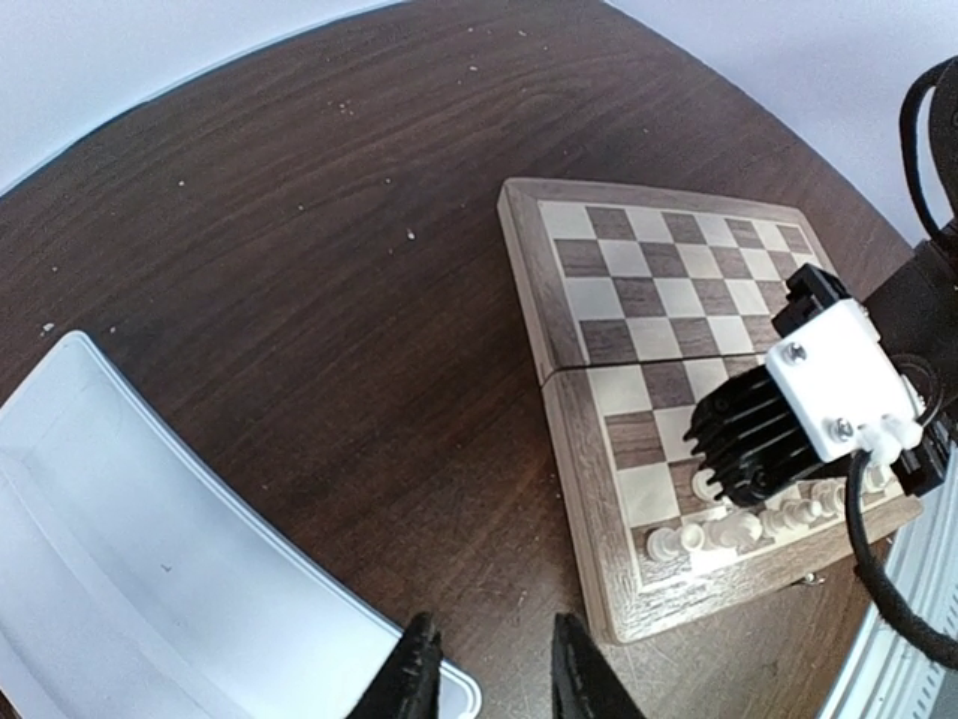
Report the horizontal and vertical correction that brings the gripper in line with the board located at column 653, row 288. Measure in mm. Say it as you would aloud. Right by ninety-seven millimetres; up by eleven millimetres
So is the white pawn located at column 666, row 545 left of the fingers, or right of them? Right
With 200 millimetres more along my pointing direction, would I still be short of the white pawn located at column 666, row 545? No
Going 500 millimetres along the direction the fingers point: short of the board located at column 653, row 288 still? No
